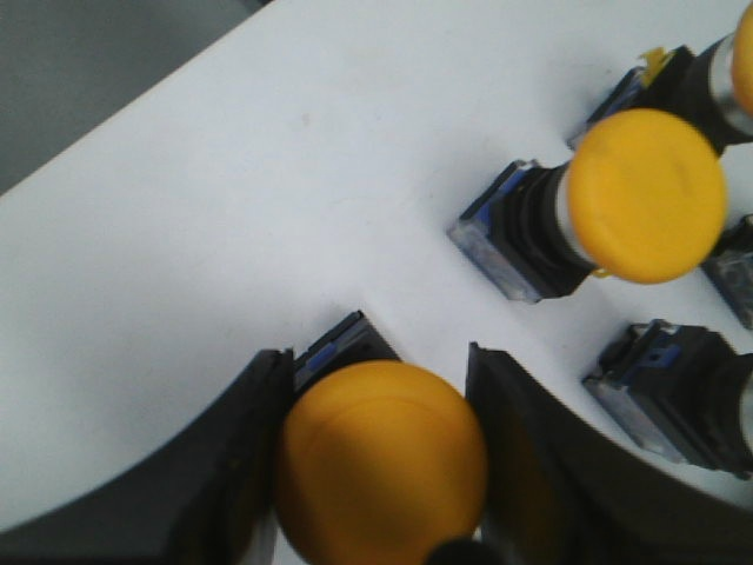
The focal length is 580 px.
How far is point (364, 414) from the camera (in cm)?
10.0
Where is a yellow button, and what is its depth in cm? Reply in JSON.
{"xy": [647, 194], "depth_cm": 12.5}
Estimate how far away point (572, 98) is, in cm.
21.1
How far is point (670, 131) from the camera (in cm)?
12.8
